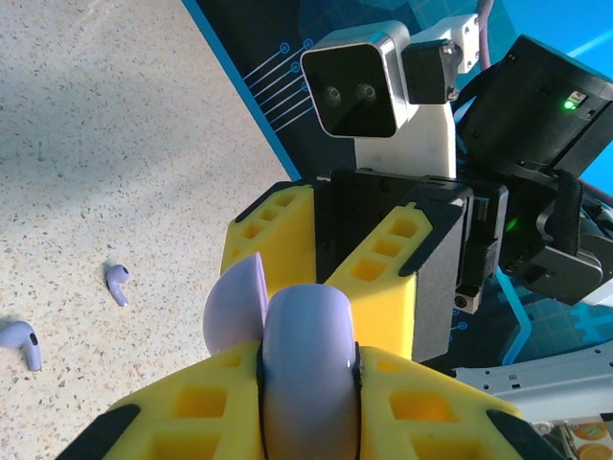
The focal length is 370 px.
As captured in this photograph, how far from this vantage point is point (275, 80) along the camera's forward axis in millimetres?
672

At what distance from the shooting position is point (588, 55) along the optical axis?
0.532 metres

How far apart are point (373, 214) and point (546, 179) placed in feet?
0.358

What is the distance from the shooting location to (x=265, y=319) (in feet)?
0.268

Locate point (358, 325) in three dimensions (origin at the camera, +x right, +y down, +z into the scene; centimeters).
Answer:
(1.6, 2.9, 11.4)

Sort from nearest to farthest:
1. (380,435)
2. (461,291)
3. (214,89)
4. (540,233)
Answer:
(380,435), (461,291), (540,233), (214,89)

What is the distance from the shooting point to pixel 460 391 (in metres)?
0.067

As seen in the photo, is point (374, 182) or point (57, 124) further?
point (57, 124)

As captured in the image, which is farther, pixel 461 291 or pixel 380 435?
pixel 461 291

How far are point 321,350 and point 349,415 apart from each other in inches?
0.50

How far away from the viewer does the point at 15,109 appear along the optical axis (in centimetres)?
28.9

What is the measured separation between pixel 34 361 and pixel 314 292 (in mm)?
231

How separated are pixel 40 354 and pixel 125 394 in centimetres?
6.8

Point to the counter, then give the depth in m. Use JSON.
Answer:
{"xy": [97, 144], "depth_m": 0.341}

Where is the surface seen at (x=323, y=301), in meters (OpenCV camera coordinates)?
(0.004, 0.015, 0.080)

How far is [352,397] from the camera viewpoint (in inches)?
2.78

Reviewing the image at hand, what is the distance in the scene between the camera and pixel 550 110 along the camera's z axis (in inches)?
7.20

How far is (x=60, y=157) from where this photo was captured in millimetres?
304
